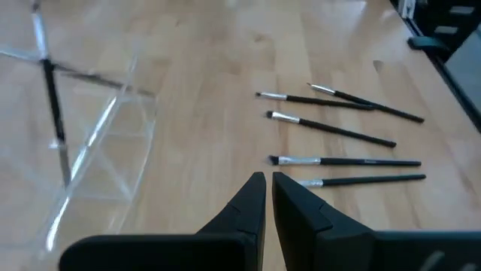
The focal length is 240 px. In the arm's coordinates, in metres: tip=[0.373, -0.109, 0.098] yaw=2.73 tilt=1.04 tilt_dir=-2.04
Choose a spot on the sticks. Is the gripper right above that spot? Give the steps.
Sticks: pixel (337, 130)
Going straight down, the gripper lands at: (242, 247)
Gap right in the picture ≈ 0.106 m
Gap up in the picture ≈ 0.123 m
Picture right, in the arm's axes = (cos(yaw), sin(yaw)) = (cos(2.73), sin(2.73)) = (-0.916, 0.400)
Picture up, in the arm's axes = (-sin(yaw), cos(yaw)) = (-0.400, -0.916)
Move = gap right × picture right + gap up × picture up = 0.106 × (-0.916, 0.400) + 0.123 × (-0.400, -0.916) = (-0.146, -0.070) m
Target = tip + move = (0.373, -0.109) + (-0.146, -0.070) = (0.227, -0.179) m
Length of the move = √((-0.146)² + (-0.070)²) = 0.162 m
Lined up (within 0.02 m)? 0.162 ≥ 0.02, so no
